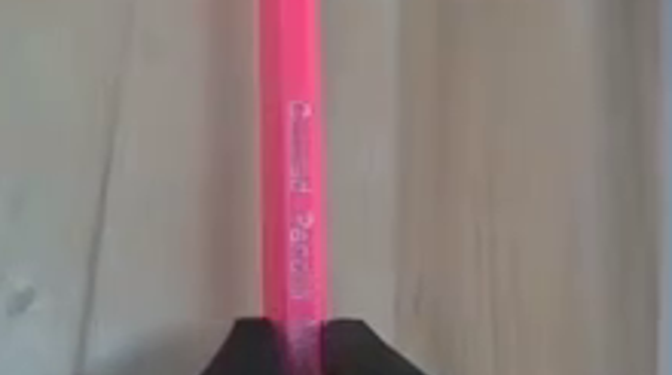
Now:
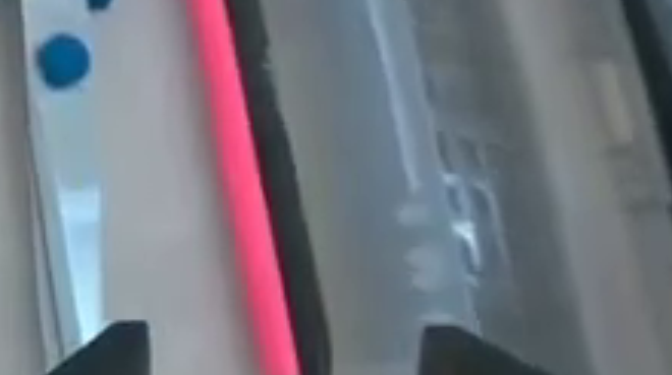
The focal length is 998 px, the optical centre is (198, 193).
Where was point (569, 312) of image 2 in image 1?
out of view
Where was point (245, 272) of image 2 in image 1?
out of view
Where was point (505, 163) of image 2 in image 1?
out of view
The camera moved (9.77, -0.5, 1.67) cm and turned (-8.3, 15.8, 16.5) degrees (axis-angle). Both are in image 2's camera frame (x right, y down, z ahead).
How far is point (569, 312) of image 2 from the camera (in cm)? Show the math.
Match in image 1: out of view, so can't triangulate
Depth by eye ≈ 30.3 cm
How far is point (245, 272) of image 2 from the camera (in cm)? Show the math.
Match in image 1: out of view, so can't triangulate
Depth by eye ≈ 21.0 cm
